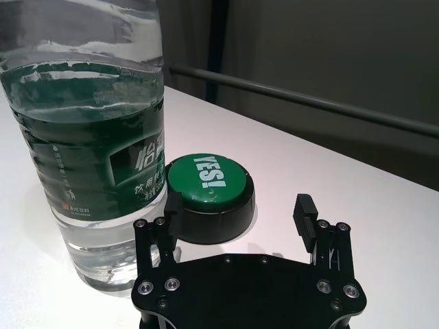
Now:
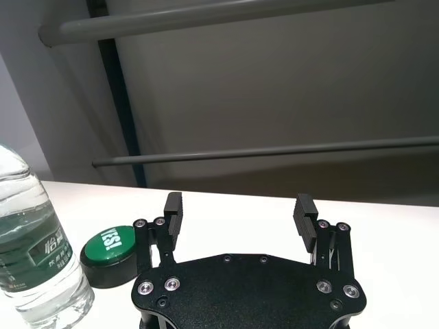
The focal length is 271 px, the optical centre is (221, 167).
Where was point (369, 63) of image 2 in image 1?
out of view
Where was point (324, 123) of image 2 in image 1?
out of view
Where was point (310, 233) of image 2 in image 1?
on the gripper
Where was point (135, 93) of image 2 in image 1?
out of view
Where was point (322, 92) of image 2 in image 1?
out of view
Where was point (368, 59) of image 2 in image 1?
out of view
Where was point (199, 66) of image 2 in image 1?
out of view
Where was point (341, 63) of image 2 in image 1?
out of view
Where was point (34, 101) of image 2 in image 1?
out of view
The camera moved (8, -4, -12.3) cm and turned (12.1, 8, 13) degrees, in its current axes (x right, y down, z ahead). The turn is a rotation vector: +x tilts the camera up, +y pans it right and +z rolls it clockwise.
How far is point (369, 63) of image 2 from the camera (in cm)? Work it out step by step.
In image 1: out of view, so can't triangulate
Depth by eye ≈ 62.7 cm
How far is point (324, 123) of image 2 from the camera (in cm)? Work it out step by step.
In image 1: out of view, so can't triangulate
Depth by eye ≈ 71.5 cm
